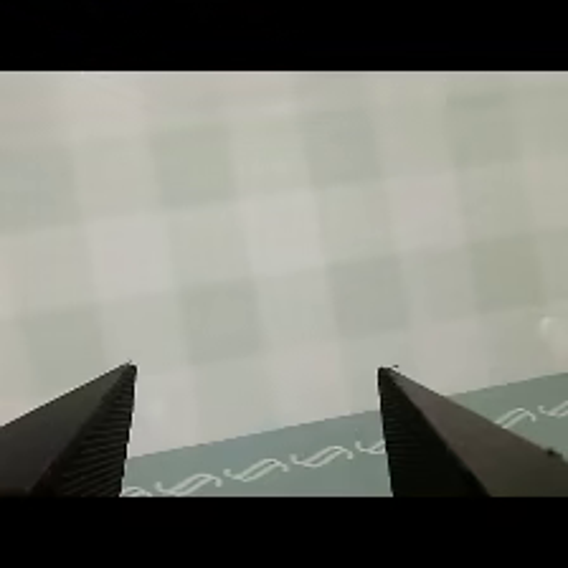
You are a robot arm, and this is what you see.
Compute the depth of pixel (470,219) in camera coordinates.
approx. 0.327 m
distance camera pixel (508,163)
approx. 0.330 m
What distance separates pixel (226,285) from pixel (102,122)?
approx. 0.100 m
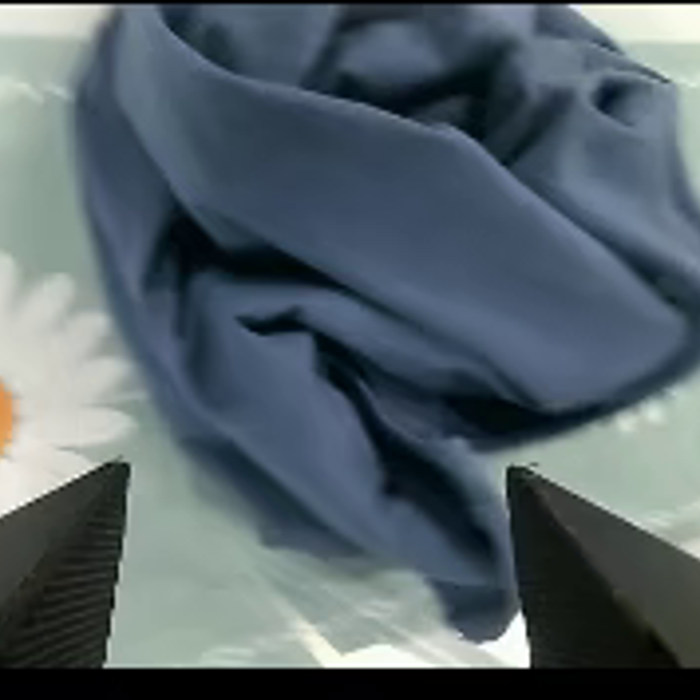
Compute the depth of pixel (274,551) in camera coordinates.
approx. 0.380 m
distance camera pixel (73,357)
approx. 0.339 m
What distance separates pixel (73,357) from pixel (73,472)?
approx. 0.041 m
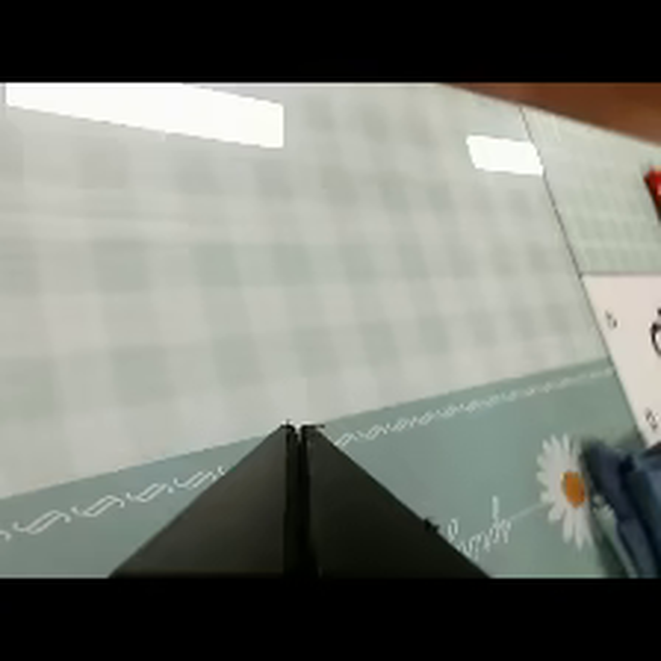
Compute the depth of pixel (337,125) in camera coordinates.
approx. 0.683 m
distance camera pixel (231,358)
approx. 0.519 m
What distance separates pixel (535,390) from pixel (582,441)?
approx. 0.085 m
